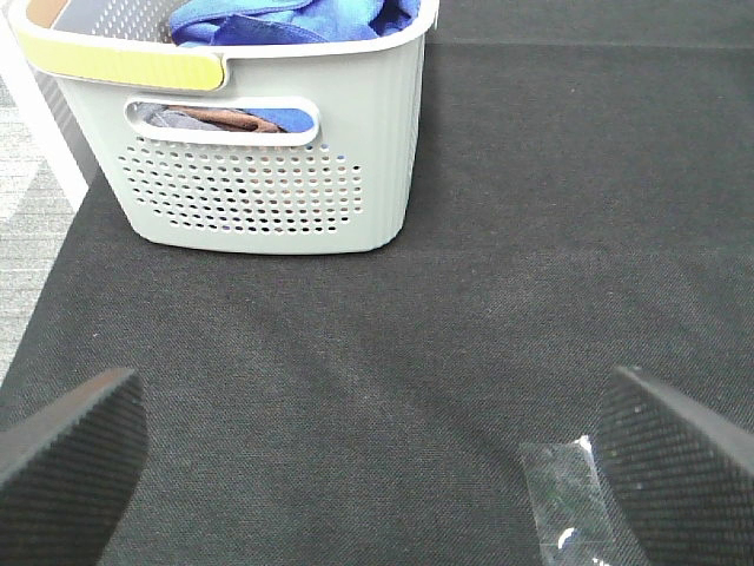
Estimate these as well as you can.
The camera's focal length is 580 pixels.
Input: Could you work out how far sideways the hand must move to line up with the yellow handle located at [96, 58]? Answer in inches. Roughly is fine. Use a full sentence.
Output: The arm's lateral step to align the jaws with the yellow handle located at [96, 58] is 6 inches to the left.
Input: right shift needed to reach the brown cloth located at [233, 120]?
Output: No
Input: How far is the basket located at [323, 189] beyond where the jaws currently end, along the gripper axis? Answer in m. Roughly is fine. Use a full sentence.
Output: Along the gripper's pointing direction, the basket located at [323, 189] lies ahead of the fingertips by 0.30 metres.
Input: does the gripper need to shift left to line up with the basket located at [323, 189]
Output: Yes
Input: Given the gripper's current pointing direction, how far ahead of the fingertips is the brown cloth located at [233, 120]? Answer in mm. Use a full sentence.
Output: Along the tool axis, the brown cloth located at [233, 120] sits beyond the tool tip by 296 millimetres.
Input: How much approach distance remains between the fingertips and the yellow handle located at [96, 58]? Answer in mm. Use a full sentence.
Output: Ignoring sideways offset, the yellow handle located at [96, 58] is ahead of the fingertips along the approach axis by 252 millimetres.
